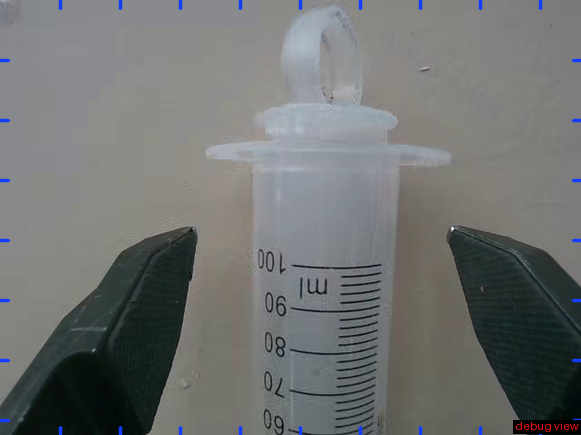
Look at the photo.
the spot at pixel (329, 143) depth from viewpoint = 8.3 cm
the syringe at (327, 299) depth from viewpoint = 8.2 cm
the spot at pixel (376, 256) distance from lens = 8.5 cm
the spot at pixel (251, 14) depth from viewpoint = 10.7 cm
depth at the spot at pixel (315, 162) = 8.2 cm
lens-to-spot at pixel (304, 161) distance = 8.2 cm
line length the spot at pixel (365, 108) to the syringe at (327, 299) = 4.5 cm
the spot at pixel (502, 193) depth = 10.4 cm
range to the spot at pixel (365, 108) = 8.5 cm
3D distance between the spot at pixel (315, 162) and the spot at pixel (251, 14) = 5.7 cm
